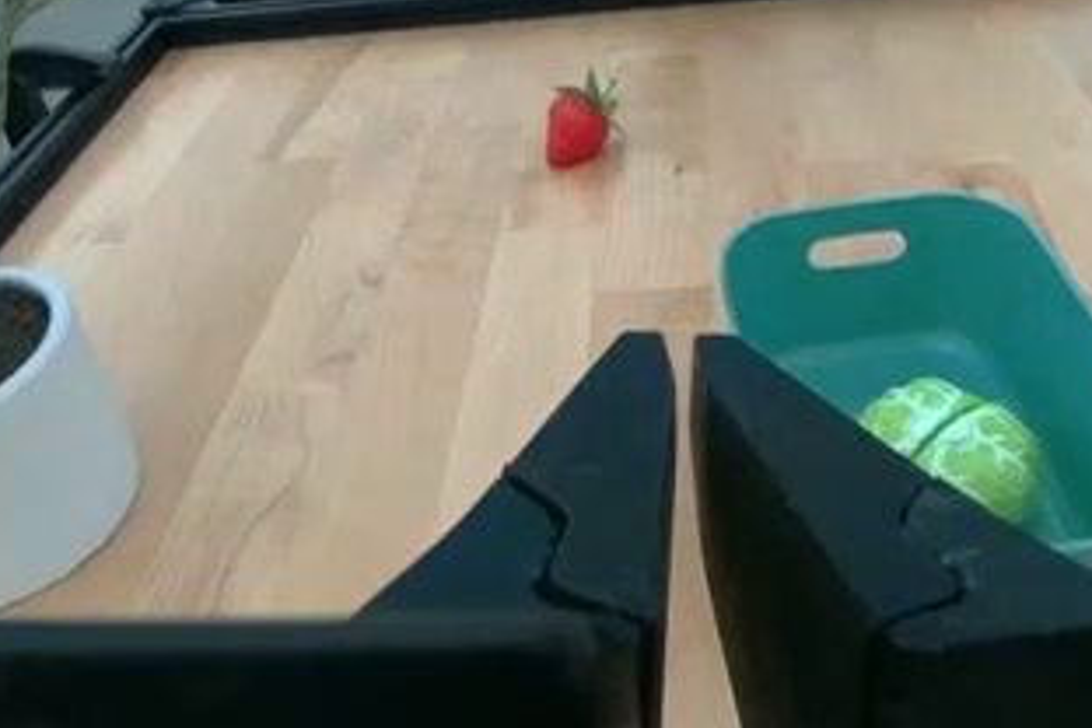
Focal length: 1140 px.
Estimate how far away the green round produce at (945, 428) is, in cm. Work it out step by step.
Actual span: about 4.9 cm
Edges: (886, 392), (1038, 485)
Apparent span = sqrt((1038 - 886)^2 + (485 - 392)^2) = 178 px
Distance from the camera = focal length * actual span / apparent span = 1140 * 4.9 / 178 = 31.4 cm
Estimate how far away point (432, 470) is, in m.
0.395
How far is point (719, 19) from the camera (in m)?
0.677
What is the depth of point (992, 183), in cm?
50.1
